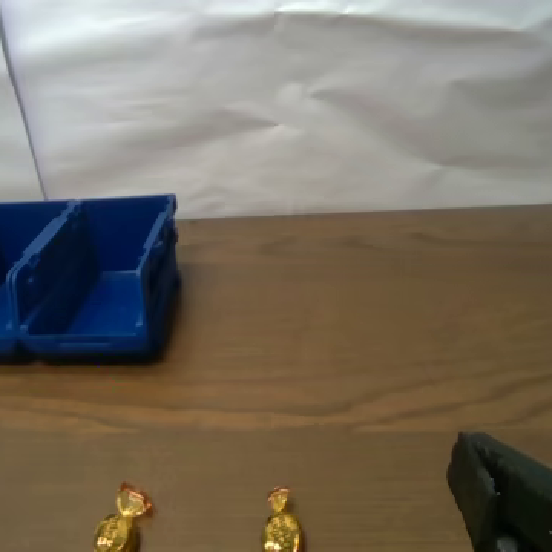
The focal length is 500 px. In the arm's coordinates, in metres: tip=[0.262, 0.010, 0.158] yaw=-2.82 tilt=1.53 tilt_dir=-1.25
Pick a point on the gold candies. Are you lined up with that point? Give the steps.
Gold candies: pixel (118, 520)
Where the gripper would land if lowered straight down: below the image
Error right in the image: about -0.071 m
Error up in the image: about 0.093 m
Image right, in the arm's axes = (cos(yaw), sin(yaw)) = (cos(-2.82), sin(-2.82)) = (-0.949, -0.316)
Image up, in the arm's axes = (-sin(yaw), cos(yaw)) = (0.316, -0.949)
Move = error right * image right + error up * image up = -0.071 * (-0.949, -0.316) + 0.093 * (0.316, -0.949) = (0.097, -0.066) m
Target = tip + move = (0.262, 0.010) + (0.097, -0.066) = (0.359, -0.056) m
Distance to move = sqrt(0.097^2 + (-0.066)^2) = 0.117 m
Lined up (within 0.02 m)? 0.117 >= 0.02, so no
